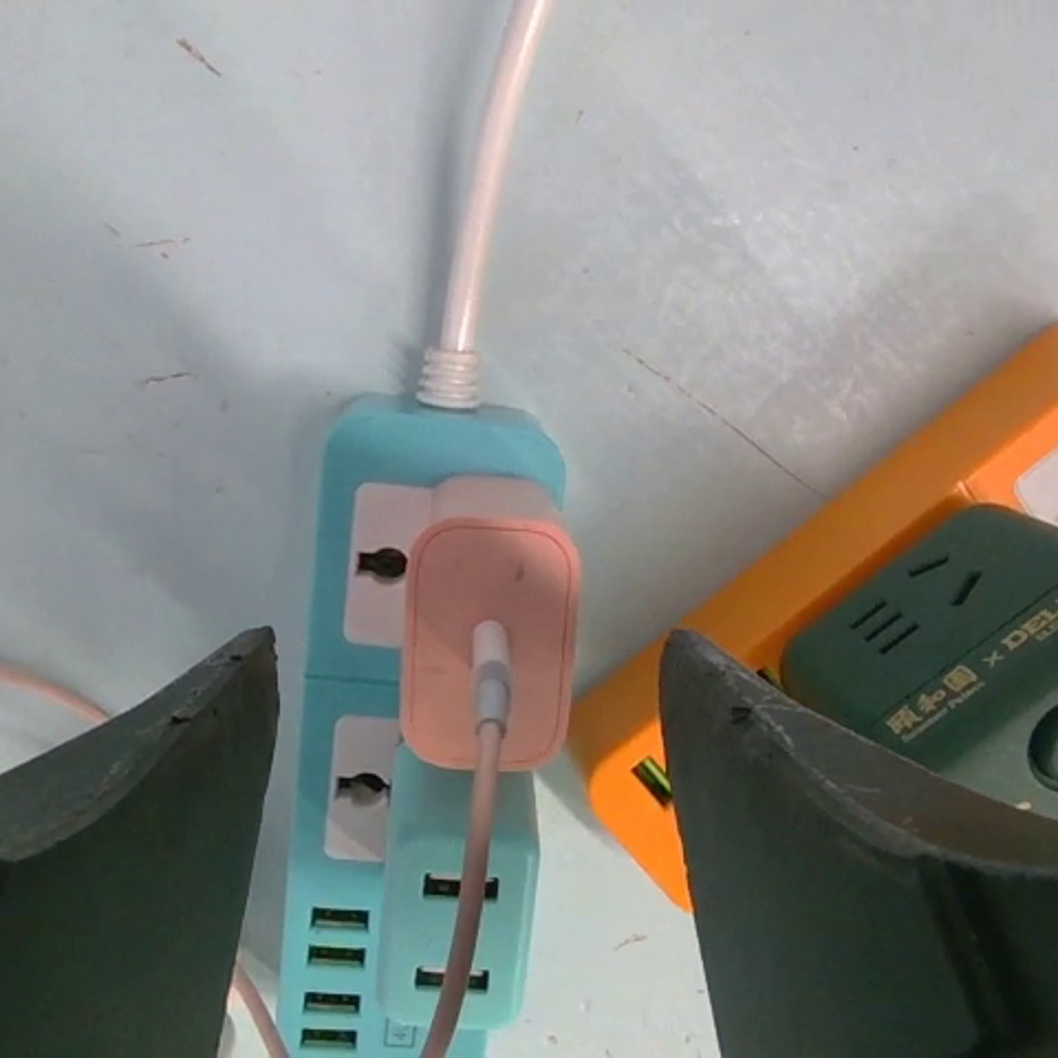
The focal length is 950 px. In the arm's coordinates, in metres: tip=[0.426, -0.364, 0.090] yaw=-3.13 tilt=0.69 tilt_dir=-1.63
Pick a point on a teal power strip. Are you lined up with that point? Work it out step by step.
Teal power strip: pixel (411, 446)
Where the gripper would land if lowered vertically: (468, 651)
Error right in the picture ≈ -0.009 m
Error up in the picture ≈ 0.028 m
Picture right, in the arm's axes = (cos(yaw), sin(yaw)) = (cos(-3.13), sin(-3.13)) = (-1.000, -0.012)
Picture up, in the arm's axes = (-sin(yaw), cos(yaw)) = (0.012, -1.000)
Move = error right × picture right + error up × picture up = -0.009 × (-1.000, -0.012) + 0.028 × (0.012, -1.000) = (0.009, -0.028) m
New position = tip + move = (0.426, -0.364) + (0.009, -0.028) = (0.435, -0.392) m
Length of the move = √(0.009² + (-0.028)²) = 0.029 m
Lined up (within 0.02 m)? 0.029 ≥ 0.02, so no
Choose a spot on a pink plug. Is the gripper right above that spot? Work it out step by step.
Pink plug: pixel (494, 567)
Where the gripper would land if lowered vertically: (468, 651)
Error right in the picture ≈ 0.004 m
Error up in the picture ≈ 0.013 m
Picture right, in the arm's axes = (cos(yaw), sin(yaw)) = (cos(-3.13), sin(-3.13)) = (-1.000, -0.012)
Picture up, in the arm's axes = (-sin(yaw), cos(yaw)) = (0.012, -1.000)
Move = error right × picture right + error up × picture up = 0.004 × (-1.000, -0.012) + 0.013 × (0.012, -1.000) = (-0.004, -0.013) m
New position = tip + move = (0.426, -0.364) + (-0.004, -0.013) = (0.422, -0.377) m
Length of the move = √((-0.004)² + (-0.013)²) = 0.014 m
Lined up (within 0.02 m)? 0.014 < 0.02, so yes
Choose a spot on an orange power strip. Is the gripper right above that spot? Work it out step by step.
Orange power strip: pixel (1012, 424)
Where the gripper would land if lowered vertically: (468, 651)
Error right in the picture ≈ 0.116 m
Error up in the picture ≈ 0.032 m
Picture right, in the arm's axes = (cos(yaw), sin(yaw)) = (cos(-3.13), sin(-3.13)) = (-1.000, -0.012)
Picture up, in the arm's axes = (-sin(yaw), cos(yaw)) = (0.012, -1.000)
Move = error right × picture right + error up × picture up = 0.116 × (-1.000, -0.012) + 0.032 × (0.012, -1.000) = (-0.116, -0.033) m
New position = tip + move = (0.426, -0.364) + (-0.116, -0.033) = (0.310, -0.397) m
Length of the move = √((-0.116)² + (-0.033)²) = 0.121 m
Lined up (within 0.02 m)? 0.121 ≥ 0.02, so no
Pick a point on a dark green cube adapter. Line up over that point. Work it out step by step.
Dark green cube adapter: pixel (1026, 660)
Where the gripper would land if lowered vertically: (468, 651)
Error right in the picture ≈ 0.084 m
Error up in the picture ≈ 0.001 m
Picture right, in the arm's axes = (cos(yaw), sin(yaw)) = (cos(-3.13), sin(-3.13)) = (-1.000, -0.012)
Picture up, in the arm's axes = (-sin(yaw), cos(yaw)) = (0.012, -1.000)
Move = error right × picture right + error up × picture up = 0.084 × (-1.000, -0.012) + 0.001 × (0.012, -1.000) = (-0.084, -0.002) m
New position = tip + move = (0.426, -0.364) + (-0.084, -0.002) = (0.342, -0.366) m
Length of the move = √((-0.084)² + (-0.002)²) = 0.084 m
Lined up to begin with (within 0.02 m)? 0.084 ≥ 0.02, so no
